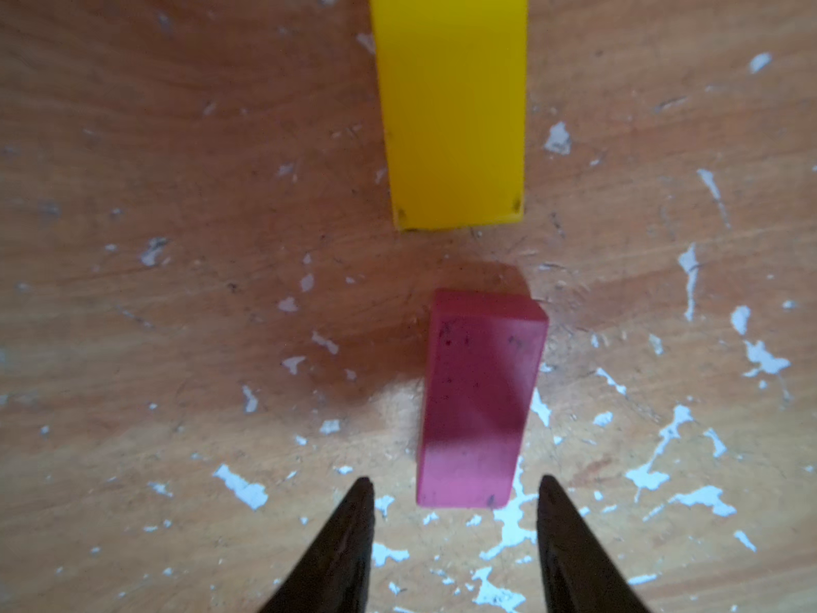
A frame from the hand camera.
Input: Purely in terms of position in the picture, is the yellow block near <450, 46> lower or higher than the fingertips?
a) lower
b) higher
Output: b) higher
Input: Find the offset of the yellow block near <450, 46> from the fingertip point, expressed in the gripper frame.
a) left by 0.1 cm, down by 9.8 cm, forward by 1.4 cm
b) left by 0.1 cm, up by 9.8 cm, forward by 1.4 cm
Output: b) left by 0.1 cm, up by 9.8 cm, forward by 1.4 cm
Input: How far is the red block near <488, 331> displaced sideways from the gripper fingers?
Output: Right by 0.8 cm.
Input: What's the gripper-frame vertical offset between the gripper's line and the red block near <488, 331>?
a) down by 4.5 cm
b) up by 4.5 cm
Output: b) up by 4.5 cm
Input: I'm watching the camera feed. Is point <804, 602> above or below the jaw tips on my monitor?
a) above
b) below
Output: b) below
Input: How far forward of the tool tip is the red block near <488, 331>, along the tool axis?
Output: 0.7 cm.
